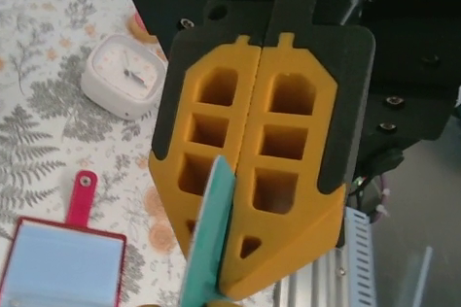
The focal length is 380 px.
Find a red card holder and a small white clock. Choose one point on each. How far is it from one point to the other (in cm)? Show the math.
Red card holder: at (53, 276), depth ~ 33.7 cm
Small white clock: at (124, 74), depth ~ 45.2 cm
Offset in the image plane ~ 21.5 cm
Depth offset = 45.2 - 33.7 = 11.5 cm
Distance = sqrt(offset in the image plane**2 + depth offset**2) = sqrt(21.5**2 + 11.5**2) = 24.4 cm
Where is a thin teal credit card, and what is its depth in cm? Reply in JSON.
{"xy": [204, 237], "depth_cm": 8.6}
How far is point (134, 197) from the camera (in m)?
0.414
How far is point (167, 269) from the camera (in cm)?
38.6
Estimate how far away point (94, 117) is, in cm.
45.0
